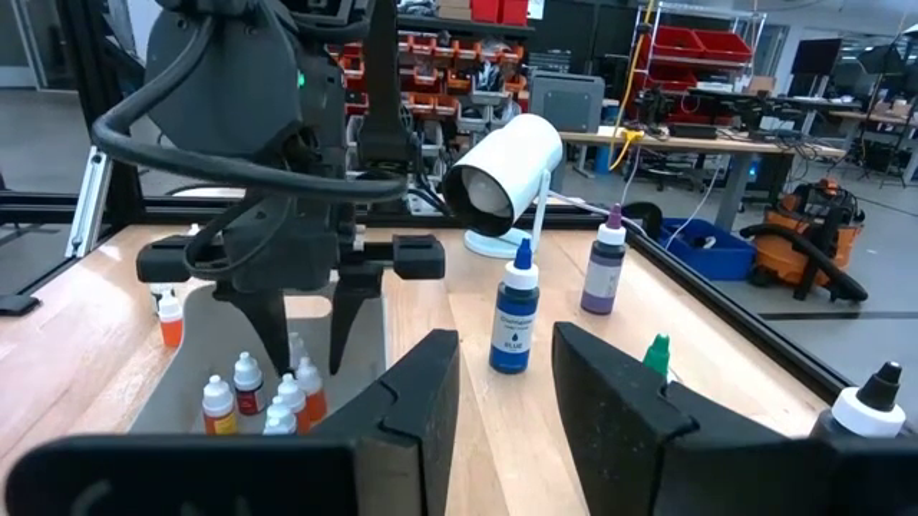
Laterally, the blue bottle at (518,291) lies away from the gripper tips by 32 millimeters to the right.
Counting only the direction the gripper points, the white cap at (218,396) is ahead of the jaw tips by 144 millimeters.
Centering the claw on the white cap at (218,396) means moving it 163 millimeters to the left and 125 millimeters down.
Measured against the claw, the purple bottle at (607,255) lies right.
The white lamp at (498,177) is located 423 millimeters from the end effector's fingertips.
By my estimate, the blue bottle at (518,291) is 355 millimeters from the camera.
